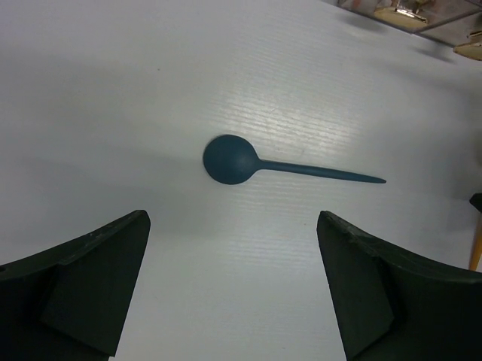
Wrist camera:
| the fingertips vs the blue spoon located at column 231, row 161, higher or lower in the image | Lower |
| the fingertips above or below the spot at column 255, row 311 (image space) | Above |
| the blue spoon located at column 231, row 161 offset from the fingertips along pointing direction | 8.9 cm |
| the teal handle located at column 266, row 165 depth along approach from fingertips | 9.4 cm |
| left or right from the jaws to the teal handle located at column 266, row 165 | Right |
